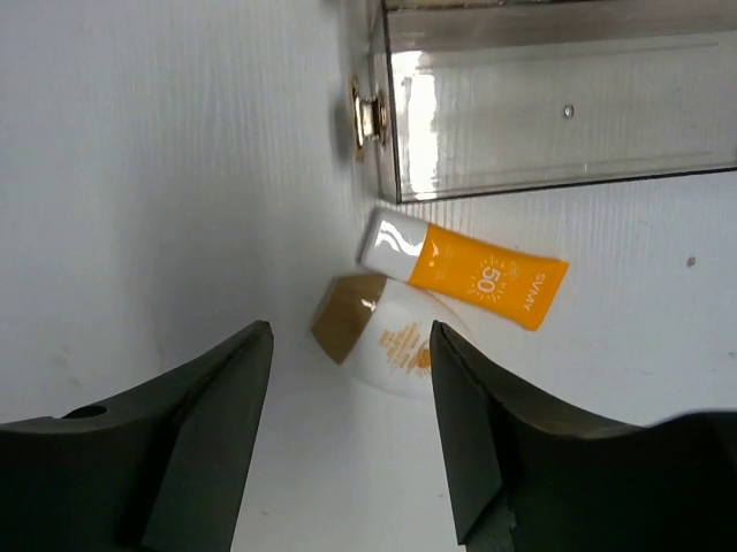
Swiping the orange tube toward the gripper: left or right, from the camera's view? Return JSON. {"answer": "left"}
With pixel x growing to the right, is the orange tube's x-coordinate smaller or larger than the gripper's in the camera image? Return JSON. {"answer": "larger"}
